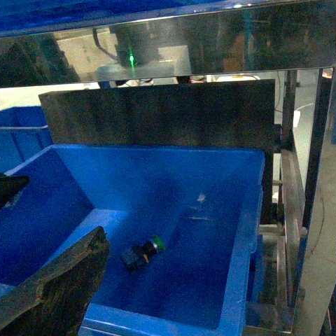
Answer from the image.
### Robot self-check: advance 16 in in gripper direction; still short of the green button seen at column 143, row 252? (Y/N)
N

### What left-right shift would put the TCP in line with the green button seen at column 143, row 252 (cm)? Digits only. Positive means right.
-10.8

